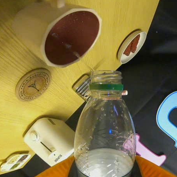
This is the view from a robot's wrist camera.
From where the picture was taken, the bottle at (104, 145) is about 92 millimetres away.
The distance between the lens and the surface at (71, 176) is 84 millimetres.
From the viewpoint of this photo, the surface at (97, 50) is 396 millimetres away.
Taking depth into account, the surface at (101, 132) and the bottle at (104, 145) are 13 millimetres apart.
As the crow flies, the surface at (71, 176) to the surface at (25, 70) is 219 millimetres.
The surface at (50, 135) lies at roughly 322 millimetres from the camera.
